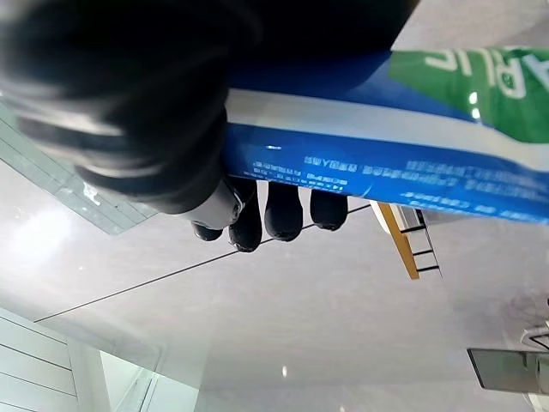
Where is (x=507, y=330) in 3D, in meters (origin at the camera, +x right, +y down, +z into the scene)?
(0.653, 0.294, 0.715)

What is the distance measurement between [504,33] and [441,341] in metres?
0.776

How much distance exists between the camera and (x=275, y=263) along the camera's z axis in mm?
618

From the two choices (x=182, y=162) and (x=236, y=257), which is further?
(x=236, y=257)

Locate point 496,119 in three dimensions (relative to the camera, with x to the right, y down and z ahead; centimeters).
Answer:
(5.6, -2.4, 6.4)

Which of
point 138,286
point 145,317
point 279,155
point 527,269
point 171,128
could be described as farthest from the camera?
point 145,317

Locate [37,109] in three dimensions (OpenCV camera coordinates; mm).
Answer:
(-43, -21, 51)

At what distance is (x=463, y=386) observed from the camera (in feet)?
2.898

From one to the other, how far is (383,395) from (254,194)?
3.739 feet

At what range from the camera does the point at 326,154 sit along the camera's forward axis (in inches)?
3.03

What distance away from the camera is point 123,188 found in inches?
2.78

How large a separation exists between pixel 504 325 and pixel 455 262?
32.4cm

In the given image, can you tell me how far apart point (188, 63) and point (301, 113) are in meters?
0.033

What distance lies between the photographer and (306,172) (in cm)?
8.2

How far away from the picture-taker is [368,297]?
677 mm

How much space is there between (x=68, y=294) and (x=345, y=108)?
104.6 centimetres

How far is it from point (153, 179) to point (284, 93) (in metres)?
0.044

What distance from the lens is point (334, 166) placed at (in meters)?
0.078

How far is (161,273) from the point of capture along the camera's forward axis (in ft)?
2.280

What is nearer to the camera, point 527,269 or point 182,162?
point 182,162

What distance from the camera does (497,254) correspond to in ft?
1.782

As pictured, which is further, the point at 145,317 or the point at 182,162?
the point at 145,317

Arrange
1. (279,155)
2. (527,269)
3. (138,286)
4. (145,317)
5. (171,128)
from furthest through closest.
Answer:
(145,317) > (138,286) > (527,269) > (279,155) > (171,128)
